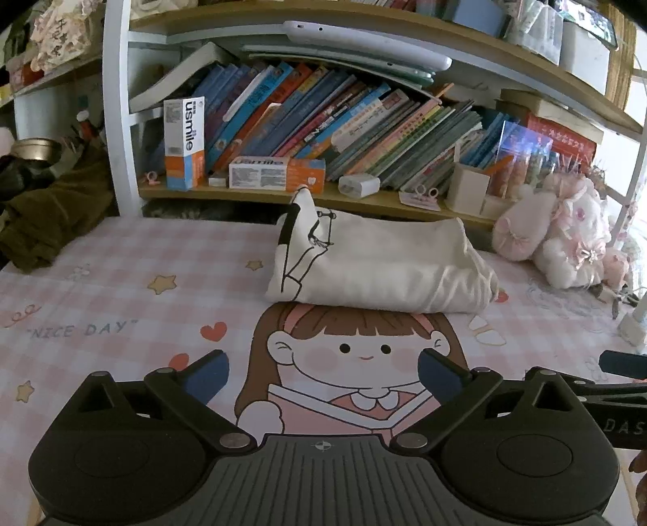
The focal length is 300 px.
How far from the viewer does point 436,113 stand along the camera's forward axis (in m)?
0.404

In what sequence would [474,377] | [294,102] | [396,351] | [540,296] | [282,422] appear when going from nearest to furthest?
[474,377] < [282,422] < [396,351] < [540,296] < [294,102]

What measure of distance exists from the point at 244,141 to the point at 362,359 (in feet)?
1.249

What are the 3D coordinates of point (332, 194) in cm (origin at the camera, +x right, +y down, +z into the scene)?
(1.2, -12.6, 44.0)

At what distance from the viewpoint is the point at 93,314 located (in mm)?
247

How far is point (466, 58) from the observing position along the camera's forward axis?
0.360 meters

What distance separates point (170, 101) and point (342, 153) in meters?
0.283

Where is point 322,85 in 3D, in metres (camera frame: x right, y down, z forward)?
(-0.003, -0.289, 0.387)

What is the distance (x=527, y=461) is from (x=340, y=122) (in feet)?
1.515

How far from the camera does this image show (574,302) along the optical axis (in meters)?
0.342

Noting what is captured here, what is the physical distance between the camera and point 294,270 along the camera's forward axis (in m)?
0.270

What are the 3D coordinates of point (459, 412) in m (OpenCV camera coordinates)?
(0.035, 0.035, 0.067)

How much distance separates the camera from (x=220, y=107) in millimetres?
405

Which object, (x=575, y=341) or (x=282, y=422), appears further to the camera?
(x=575, y=341)

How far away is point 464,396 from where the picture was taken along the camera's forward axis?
7.5 centimetres

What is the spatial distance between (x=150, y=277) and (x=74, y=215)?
0.669 feet

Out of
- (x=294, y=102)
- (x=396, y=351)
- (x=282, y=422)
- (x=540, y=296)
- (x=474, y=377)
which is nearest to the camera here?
(x=474, y=377)

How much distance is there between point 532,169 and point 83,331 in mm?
673

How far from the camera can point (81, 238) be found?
0.357 m

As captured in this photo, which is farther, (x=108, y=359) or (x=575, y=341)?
(x=575, y=341)

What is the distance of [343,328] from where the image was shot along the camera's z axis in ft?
0.907

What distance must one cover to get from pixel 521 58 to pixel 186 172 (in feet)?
1.706

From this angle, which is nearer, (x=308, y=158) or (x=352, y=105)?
(x=352, y=105)
